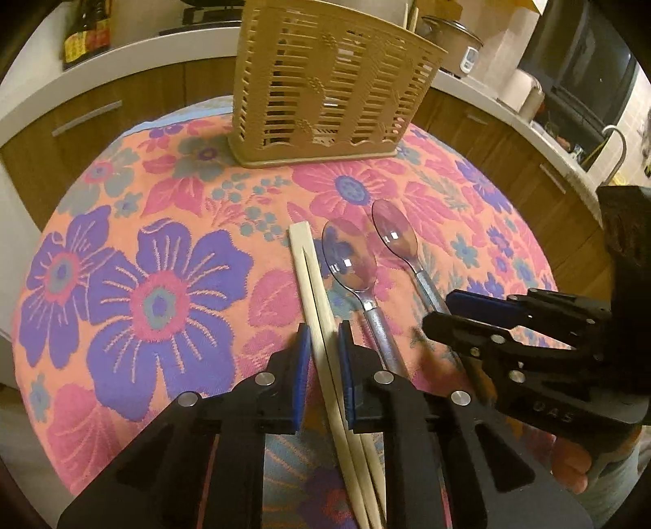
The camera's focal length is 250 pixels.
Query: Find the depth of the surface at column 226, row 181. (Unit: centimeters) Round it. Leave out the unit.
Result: 18
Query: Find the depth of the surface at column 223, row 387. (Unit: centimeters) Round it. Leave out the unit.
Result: 11
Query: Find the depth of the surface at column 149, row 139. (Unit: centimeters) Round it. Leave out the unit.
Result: 19
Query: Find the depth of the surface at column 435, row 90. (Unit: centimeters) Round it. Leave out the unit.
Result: 46
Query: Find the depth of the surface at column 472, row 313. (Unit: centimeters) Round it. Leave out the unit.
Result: 15
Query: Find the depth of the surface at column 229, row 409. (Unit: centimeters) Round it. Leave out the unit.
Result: 6
